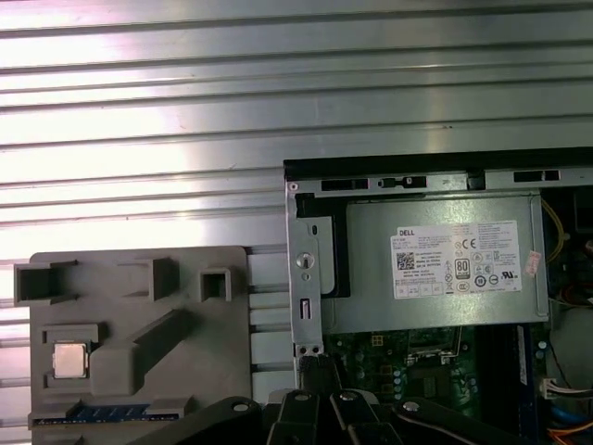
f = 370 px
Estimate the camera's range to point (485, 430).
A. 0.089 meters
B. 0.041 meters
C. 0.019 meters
A.
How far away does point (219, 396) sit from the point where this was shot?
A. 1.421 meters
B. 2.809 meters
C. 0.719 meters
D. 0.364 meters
D.
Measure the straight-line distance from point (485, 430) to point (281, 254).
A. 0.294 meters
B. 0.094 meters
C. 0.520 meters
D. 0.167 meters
A.
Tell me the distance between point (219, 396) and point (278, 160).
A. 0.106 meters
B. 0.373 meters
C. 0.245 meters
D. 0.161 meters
C.
